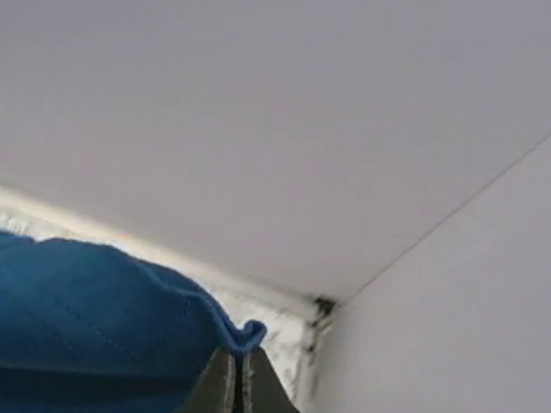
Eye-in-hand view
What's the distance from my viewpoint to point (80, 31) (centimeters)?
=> 52 centimeters.
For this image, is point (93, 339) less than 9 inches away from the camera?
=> yes
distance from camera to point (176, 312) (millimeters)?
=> Approximately 159 millimeters.
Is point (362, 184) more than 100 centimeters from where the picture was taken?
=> no
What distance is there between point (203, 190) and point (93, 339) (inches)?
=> 19 inches
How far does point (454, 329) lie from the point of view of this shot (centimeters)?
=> I'd say 55 centimeters.
